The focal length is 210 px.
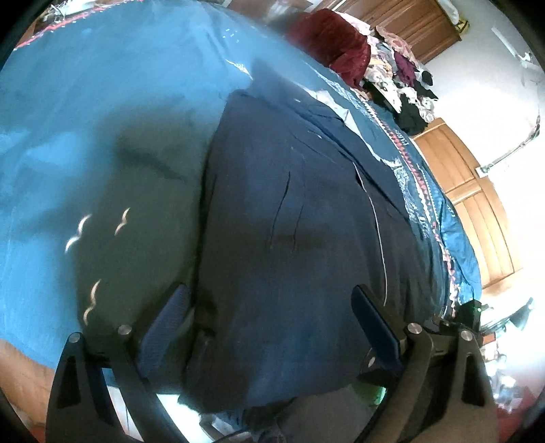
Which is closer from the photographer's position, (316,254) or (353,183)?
(316,254)

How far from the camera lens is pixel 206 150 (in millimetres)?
156

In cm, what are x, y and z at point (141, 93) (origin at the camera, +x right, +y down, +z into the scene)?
(-11.6, -12.1, 13.2)

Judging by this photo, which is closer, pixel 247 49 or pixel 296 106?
pixel 296 106

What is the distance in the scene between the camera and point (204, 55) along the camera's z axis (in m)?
0.249

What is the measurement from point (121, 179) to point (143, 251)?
4.8cm

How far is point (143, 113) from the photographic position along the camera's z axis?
0.127m

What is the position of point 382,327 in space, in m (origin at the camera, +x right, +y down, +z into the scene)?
(0.048, 0.043, 0.074)

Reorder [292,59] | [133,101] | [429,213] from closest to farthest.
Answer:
[133,101], [292,59], [429,213]

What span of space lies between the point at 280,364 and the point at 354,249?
15.1cm

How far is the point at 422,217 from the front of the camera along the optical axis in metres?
0.596

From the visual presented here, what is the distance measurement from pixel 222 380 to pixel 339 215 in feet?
0.666

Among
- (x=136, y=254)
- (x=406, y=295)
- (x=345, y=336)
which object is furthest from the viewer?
(x=406, y=295)

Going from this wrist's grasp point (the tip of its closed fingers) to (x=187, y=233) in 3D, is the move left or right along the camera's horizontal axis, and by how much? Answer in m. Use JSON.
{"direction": "left", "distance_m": 0.051}

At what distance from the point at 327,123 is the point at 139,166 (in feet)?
1.129

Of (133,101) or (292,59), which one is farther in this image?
(292,59)

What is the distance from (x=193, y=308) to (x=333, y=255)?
141 millimetres

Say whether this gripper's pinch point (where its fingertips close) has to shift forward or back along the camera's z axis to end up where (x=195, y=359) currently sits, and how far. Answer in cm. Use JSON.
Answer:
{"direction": "back", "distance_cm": 3.9}

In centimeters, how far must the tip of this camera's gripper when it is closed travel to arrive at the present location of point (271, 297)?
1.5

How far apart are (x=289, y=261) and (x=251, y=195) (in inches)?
2.36

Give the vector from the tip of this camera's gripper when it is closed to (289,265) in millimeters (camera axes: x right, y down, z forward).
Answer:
(15, -6, 30)

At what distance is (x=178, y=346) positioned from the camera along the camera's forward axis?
0.091 metres

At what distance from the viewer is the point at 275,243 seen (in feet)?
0.529

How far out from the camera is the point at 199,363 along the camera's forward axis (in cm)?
9.2

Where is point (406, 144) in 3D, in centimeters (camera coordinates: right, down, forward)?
(92.0, -56.6, 111.9)

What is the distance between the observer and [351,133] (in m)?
0.448

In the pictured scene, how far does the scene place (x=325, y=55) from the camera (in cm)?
117.6
